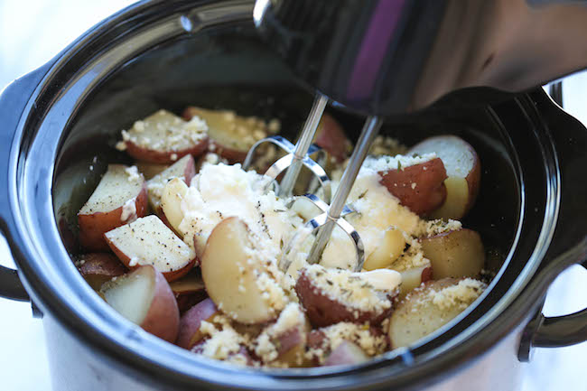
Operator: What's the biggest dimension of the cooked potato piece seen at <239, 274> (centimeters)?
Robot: 5.7
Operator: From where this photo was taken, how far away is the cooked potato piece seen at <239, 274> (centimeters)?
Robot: 49.0
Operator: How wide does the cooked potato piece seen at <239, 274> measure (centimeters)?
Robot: 3.6
